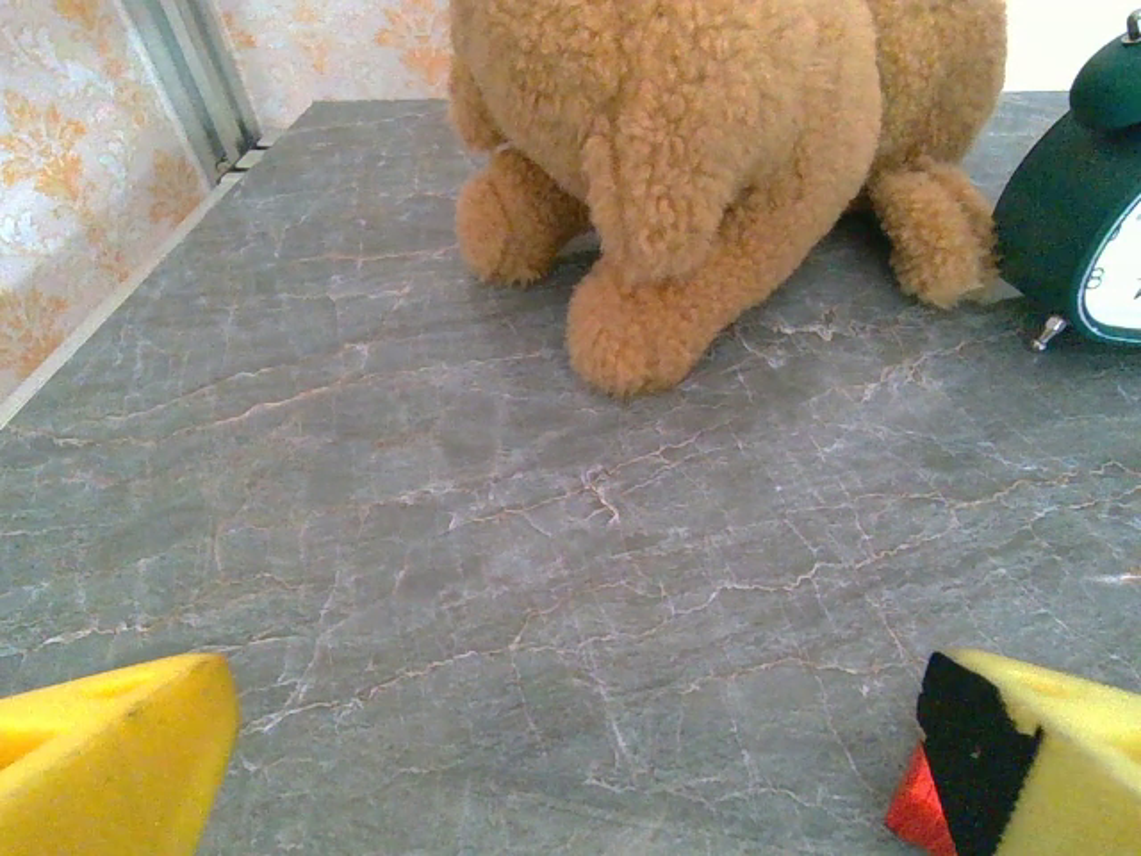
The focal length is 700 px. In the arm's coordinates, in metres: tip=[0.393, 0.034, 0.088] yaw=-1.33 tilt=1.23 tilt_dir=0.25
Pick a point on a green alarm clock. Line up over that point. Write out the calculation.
Green alarm clock: at (1067, 213)
Where the gripper would land: (589, 849)
Gap right in the picture ≈ 0.153 m
Gap up in the picture ≈ 0.157 m
Picture right, in the arm's axes = (cos(yaw), sin(yaw)) = (cos(-1.33), sin(-1.33)) = (0.238, -0.971)
Picture up, in the arm's axes = (-sin(yaw), cos(yaw)) = (0.971, 0.238)
Move = gap right × picture right + gap up × picture up = 0.153 × (0.238, -0.971) + 0.157 × (0.971, 0.238) = (0.189, -0.111) m
Goal = tip + move = (0.393, 0.034) + (0.189, -0.111) = (0.582, -0.077) m
Distance to move = √(0.189² + (-0.111)²) = 0.219 m
Lined up before moving (within 0.02 m)? 0.219 ≥ 0.02, so no
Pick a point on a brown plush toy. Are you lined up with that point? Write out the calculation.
Brown plush toy: at (710, 132)
Where the gripper would land: (589, 849)
Gap right in the picture ≈ 0.038 m
Gap up in the picture ≈ 0.138 m
Picture right, in the arm's axes = (cos(yaw), sin(yaw)) = (cos(-1.33), sin(-1.33)) = (0.238, -0.971)
Picture up, in the arm's axes = (-sin(yaw), cos(yaw)) = (0.971, 0.238)
Move = gap right × picture right + gap up × picture up = 0.038 × (0.238, -0.971) + 0.138 × (0.971, 0.238) = (0.143, -0.004) m
Goal = tip + move = (0.393, 0.034) + (0.143, -0.004) = (0.536, 0.030) m
Distance to move = √(0.143² + (-0.004)²) = 0.143 m
Lined up (within 0.02 m)? 0.143 ≥ 0.02, so no
